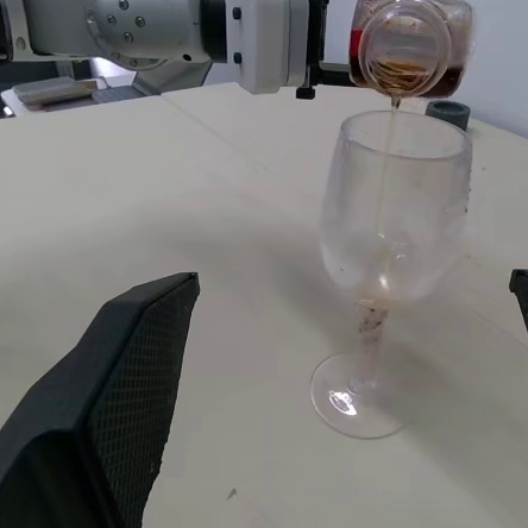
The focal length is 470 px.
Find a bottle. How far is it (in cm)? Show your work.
Location: (412, 41)
Edges: (351, 40), (469, 52)
Size in pixels = sqrt((469 - 351)**2 + (52 - 40)**2) = 119 px
Actual size ~ 5.7 cm
Depth = focal length * actual size / size in pixels = 470 * 5.7 / 119 = 22.5 cm
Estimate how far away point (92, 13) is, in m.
0.27
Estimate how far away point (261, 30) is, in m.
0.23
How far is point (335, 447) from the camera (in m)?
0.27
